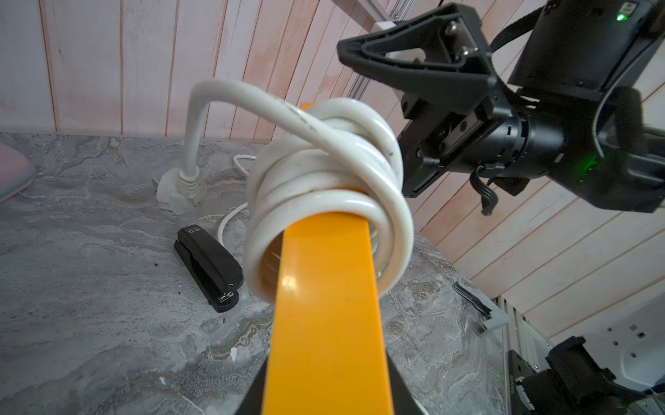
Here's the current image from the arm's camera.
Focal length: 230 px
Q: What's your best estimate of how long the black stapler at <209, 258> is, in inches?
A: 4.1
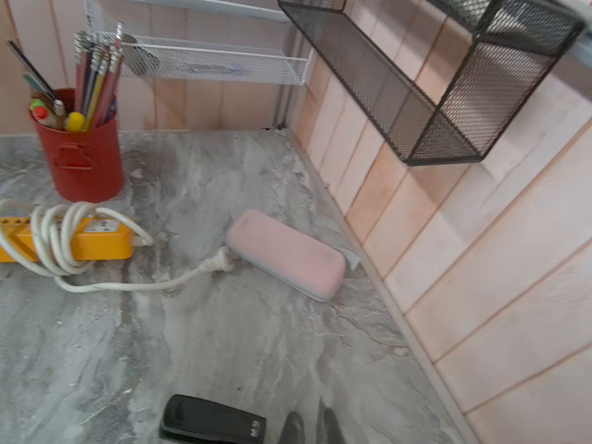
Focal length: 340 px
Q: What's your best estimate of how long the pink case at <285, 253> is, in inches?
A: 6.8
